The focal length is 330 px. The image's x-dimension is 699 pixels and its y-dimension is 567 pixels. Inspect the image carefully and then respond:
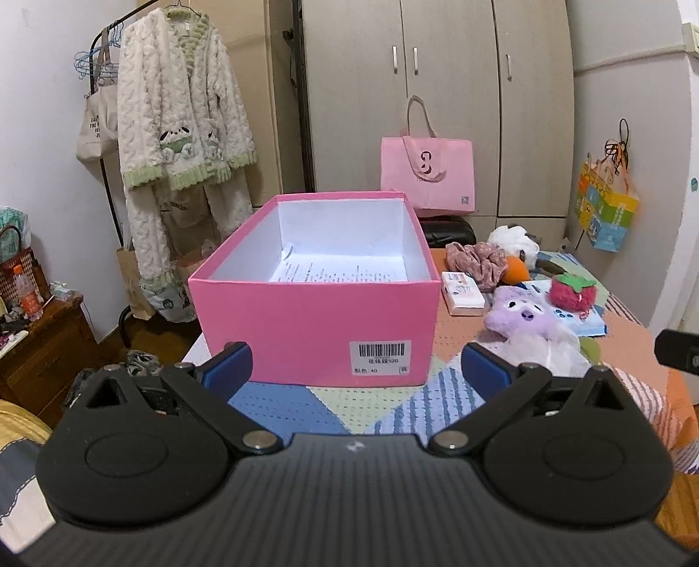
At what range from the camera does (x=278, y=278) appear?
480mm

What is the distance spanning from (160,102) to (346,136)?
0.652 m

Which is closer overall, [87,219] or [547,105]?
[547,105]

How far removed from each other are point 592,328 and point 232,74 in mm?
1293

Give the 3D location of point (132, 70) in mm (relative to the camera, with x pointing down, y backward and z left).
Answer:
(-606, -632, 634)

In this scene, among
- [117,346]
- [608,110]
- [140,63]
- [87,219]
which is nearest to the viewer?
[140,63]

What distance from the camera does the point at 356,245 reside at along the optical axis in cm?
52.6

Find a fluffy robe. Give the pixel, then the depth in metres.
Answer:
[179,131], 0.830 metres

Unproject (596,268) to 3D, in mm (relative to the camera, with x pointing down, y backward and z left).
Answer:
(-46, -960, -920)

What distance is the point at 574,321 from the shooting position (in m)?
0.314

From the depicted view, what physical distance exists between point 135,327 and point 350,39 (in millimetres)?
1636

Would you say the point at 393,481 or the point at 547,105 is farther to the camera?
the point at 547,105

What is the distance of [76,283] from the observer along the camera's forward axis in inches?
41.77

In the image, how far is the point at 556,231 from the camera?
47.08 inches

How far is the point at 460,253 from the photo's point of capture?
1.488 ft

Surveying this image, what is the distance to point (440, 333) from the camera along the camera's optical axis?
355 mm

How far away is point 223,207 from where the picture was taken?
1245 mm

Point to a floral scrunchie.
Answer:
(477, 259)

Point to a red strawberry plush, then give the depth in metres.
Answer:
(571, 292), 0.319 metres

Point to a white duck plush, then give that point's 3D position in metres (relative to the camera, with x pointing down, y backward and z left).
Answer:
(516, 246), at (-0.053, -0.438, -0.247)

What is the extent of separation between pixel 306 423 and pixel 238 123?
1.130 metres

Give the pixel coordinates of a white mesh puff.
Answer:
[549,351]

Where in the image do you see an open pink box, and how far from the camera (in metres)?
(315, 318), 0.254 metres
